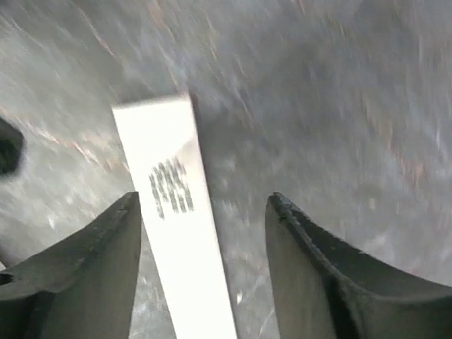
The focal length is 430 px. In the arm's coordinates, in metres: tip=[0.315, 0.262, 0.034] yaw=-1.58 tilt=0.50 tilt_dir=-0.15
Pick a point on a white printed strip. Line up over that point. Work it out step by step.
White printed strip: at (156, 125)
Where the gripper would land: (200, 172)
Error right in the picture ~ -0.016 m
Error up in the picture ~ 0.019 m
Picture right, in the arm's axes = (cos(yaw), sin(yaw)) = (cos(-1.58), sin(-1.58)) = (-0.009, -1.000)
Picture up, in the arm's axes = (-sin(yaw), cos(yaw)) = (1.000, -0.009)
Move = error right * picture right + error up * picture up = -0.016 * (-0.009, -1.000) + 0.019 * (1.000, -0.009) = (0.019, 0.016) m
Target = tip + move = (0.315, 0.262) + (0.019, 0.016) = (0.334, 0.278) m
Distance to move = sqrt(0.019**2 + 0.016**2) = 0.025 m
Lined up before moving (within 0.02 m)? 0.025 >= 0.02, so no
